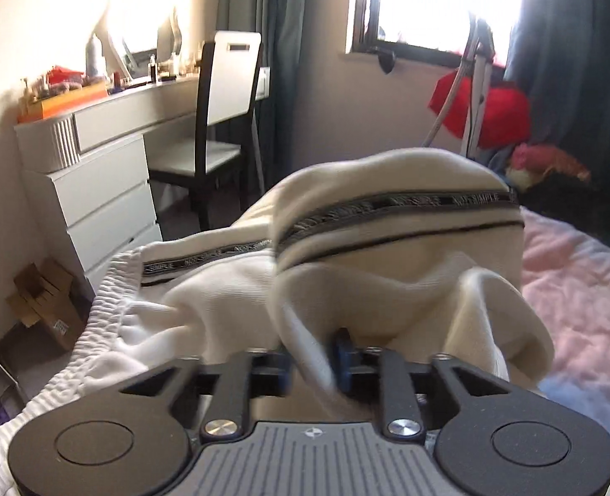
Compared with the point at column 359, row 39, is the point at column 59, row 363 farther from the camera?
Nope.
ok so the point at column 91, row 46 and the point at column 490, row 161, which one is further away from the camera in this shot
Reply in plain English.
That would be the point at column 490, row 161.
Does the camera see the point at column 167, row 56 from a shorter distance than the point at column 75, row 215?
Nope.
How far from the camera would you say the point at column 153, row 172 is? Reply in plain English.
About 1.26m from the camera.
